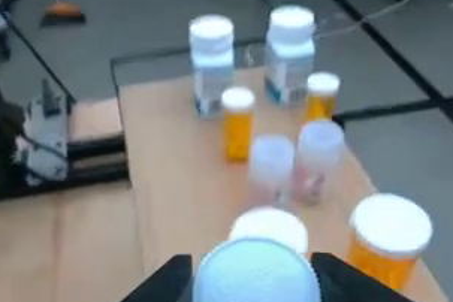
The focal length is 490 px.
Query: how big is the bottle at column 211, row 27 lengthwise
Result: Approximately 0.090 m
Query: the bottle at column 211, row 27, width
Result: Approximately 0.036 m
Query: What's the white cap at column 390, row 223's width?
Result: Approximately 0.045 m
